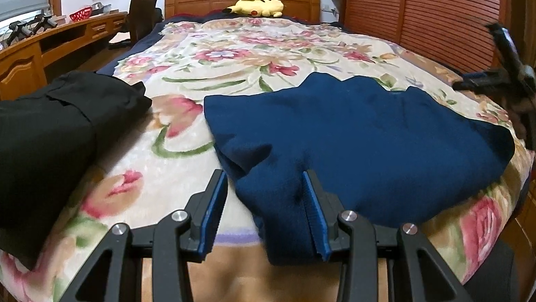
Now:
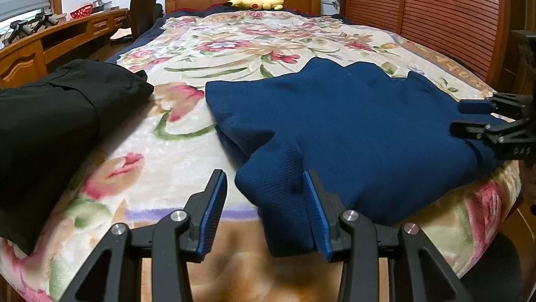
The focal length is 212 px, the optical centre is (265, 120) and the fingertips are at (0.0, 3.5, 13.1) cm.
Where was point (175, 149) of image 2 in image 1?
[174, 168]
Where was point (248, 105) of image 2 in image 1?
[248, 123]
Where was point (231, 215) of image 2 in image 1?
[231, 240]
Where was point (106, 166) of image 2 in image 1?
[105, 184]
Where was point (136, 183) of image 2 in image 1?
[136, 204]
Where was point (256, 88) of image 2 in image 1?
[254, 103]
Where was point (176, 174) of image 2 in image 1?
[175, 196]
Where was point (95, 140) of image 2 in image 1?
[93, 157]
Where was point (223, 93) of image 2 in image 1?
[222, 109]
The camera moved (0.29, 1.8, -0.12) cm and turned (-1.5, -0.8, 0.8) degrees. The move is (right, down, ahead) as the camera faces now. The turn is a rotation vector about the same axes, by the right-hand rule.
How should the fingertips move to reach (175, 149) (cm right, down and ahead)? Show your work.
Match in image 1: (174, 168)
Lens distortion: too large to triangulate
Estimated depth ≈ 23.3 cm
Right of the camera ≈ -10.7 cm
Down from the camera ≈ 3.4 cm
Offset = (right, down, depth) − fingertips = (-10.7, 3.4, 23.3) − (0.0, 3.5, 13.1) = (-10.7, -0.1, 10.2) cm
Between the fingers? no
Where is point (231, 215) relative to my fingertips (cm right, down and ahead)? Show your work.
Match in image 1: (231, 240)
Lens distortion: too large to triangulate
Estimated depth ≈ 14.8 cm
Right of the camera ≈ -2.6 cm
Down from the camera ≈ 7.2 cm
Offset = (right, down, depth) − fingertips = (-2.6, 7.2, 14.8) − (0.0, 3.5, 13.1) = (-2.6, 3.7, 1.7) cm
Between the fingers? no
